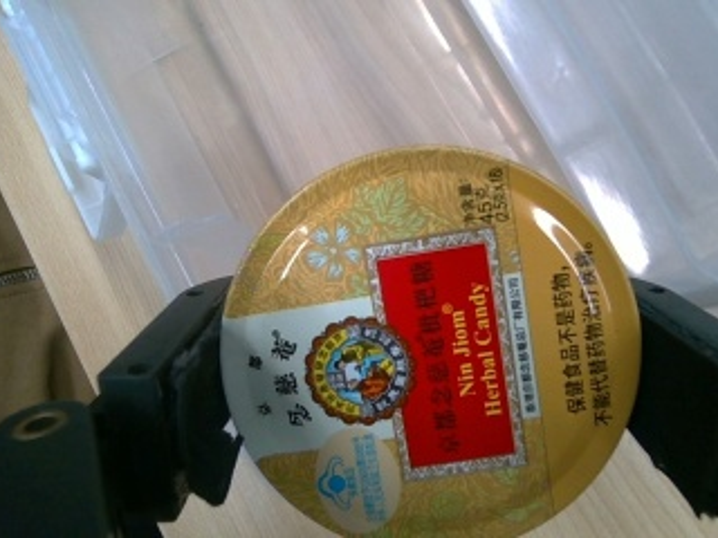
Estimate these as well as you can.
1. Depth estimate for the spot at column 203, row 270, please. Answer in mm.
243 mm
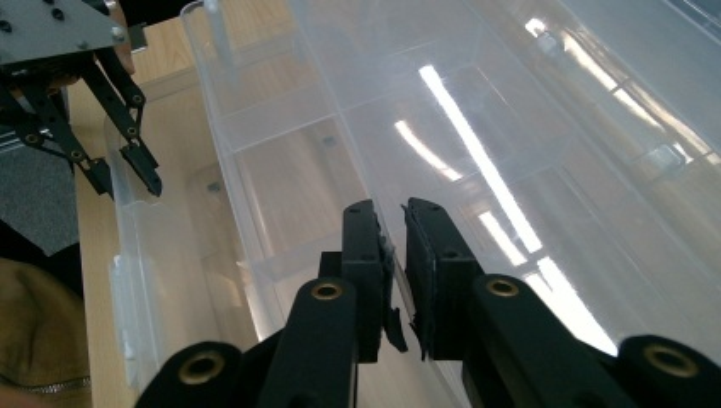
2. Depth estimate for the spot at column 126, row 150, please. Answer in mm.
254 mm
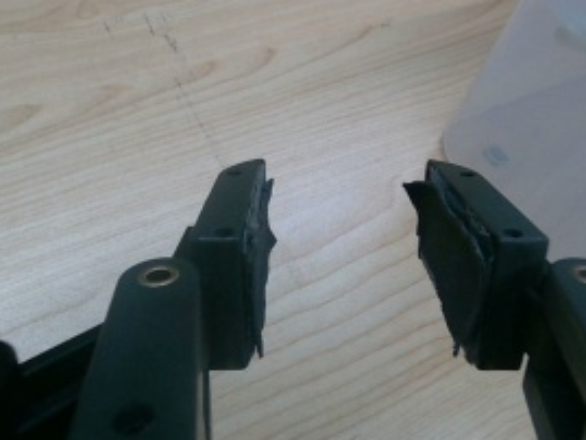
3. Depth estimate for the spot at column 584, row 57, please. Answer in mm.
146 mm
